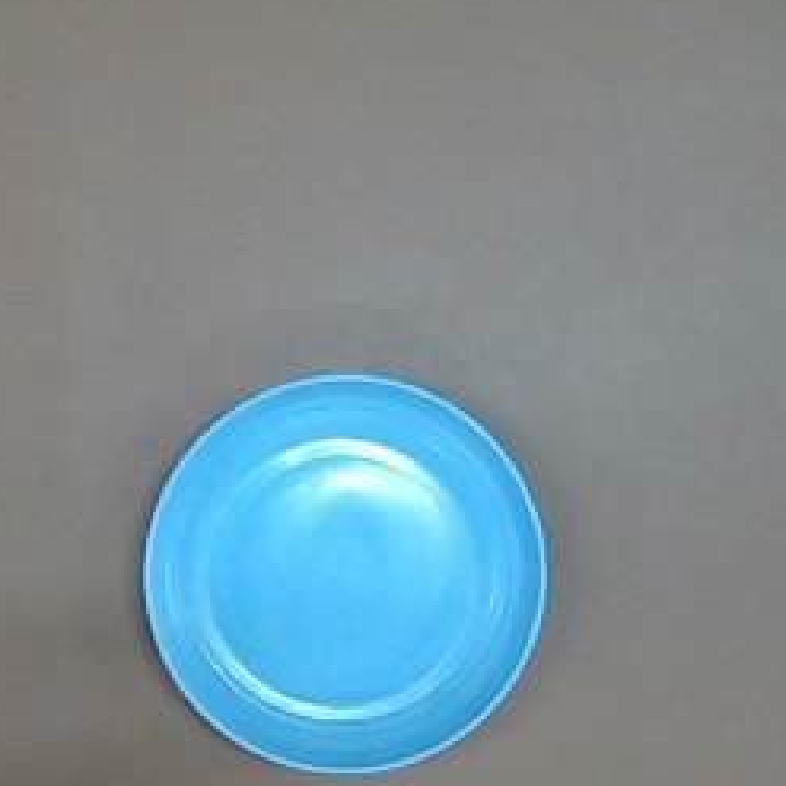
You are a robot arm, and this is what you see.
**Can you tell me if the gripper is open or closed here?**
Can't tell; no gripper is visible.

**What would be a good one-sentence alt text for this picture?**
An empty, shiny, round blue plate rests on a plain gray surface.

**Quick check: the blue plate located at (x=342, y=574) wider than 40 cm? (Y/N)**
N

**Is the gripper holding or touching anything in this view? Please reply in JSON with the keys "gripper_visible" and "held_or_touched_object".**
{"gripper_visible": false, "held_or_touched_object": null}

